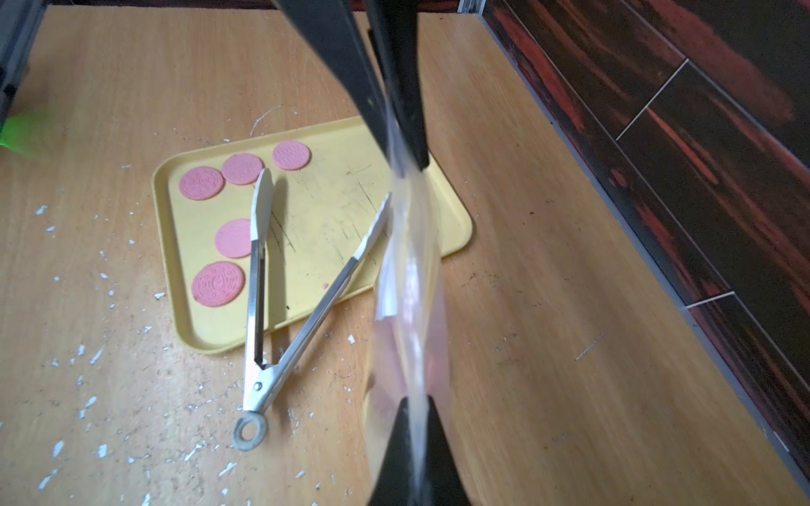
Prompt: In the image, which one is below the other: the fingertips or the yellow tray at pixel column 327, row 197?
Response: the fingertips

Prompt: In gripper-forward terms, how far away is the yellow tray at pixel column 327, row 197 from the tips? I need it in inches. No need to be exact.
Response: ~10 in

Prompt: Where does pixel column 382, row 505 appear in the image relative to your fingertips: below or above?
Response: below

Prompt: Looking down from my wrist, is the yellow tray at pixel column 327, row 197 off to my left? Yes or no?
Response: yes

